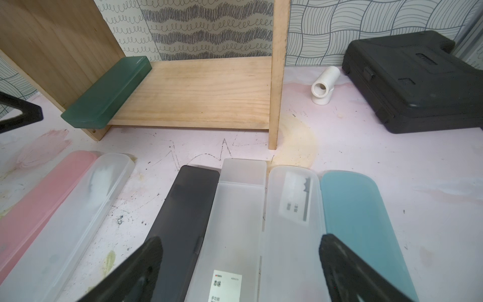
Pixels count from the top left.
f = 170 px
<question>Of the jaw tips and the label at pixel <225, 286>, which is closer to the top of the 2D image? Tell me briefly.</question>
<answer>The jaw tips are nearer the top of the 2D image than the label at pixel <225, 286>.</answer>
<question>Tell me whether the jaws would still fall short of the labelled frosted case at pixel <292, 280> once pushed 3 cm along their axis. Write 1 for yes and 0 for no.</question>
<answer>1</answer>
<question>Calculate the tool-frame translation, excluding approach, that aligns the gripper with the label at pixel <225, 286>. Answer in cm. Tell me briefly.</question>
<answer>You'd move 1.5 cm left and 11.6 cm down.</answer>
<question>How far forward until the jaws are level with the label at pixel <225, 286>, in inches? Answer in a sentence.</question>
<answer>To be level with the label at pixel <225, 286>, the gripper must still advance 1.5 in.</answer>
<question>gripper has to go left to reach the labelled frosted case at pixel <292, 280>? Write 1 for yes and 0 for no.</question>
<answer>0</answer>
